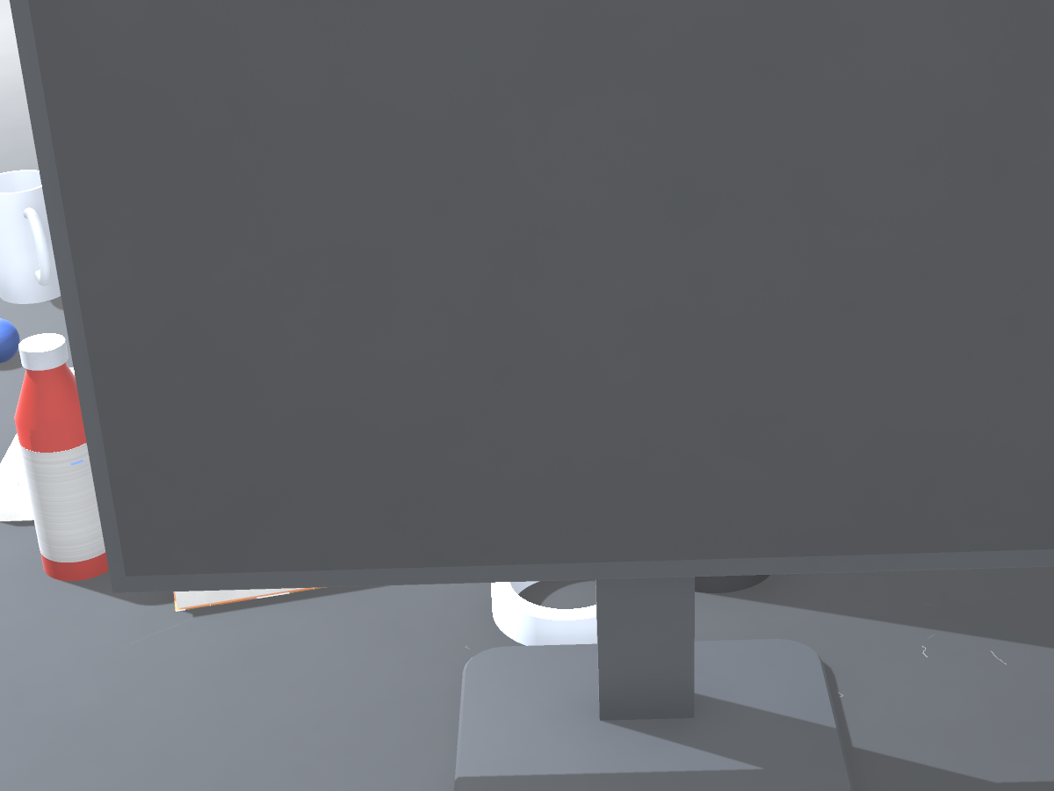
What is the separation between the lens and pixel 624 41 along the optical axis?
2.692 feet

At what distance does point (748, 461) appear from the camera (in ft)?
3.02

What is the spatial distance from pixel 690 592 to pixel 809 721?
0.362ft

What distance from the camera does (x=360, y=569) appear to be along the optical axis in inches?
37.58

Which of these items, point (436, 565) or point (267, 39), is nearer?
point (267, 39)

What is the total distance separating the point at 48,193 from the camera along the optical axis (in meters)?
0.86

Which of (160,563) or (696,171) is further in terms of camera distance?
(160,563)

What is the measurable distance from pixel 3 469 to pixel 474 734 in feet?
1.50

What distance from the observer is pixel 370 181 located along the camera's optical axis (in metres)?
0.85

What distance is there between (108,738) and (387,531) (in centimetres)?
23.3

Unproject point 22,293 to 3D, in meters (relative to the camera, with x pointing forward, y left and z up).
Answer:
(1.624, 0.473, 0.095)

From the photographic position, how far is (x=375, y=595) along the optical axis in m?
1.16

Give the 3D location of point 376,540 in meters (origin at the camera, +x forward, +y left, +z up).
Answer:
(0.945, 0.082, -0.079)

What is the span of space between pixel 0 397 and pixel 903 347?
33.33 inches

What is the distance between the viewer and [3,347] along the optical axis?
1.49m

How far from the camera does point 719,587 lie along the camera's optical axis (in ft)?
3.74

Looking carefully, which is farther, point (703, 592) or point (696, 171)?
point (703, 592)
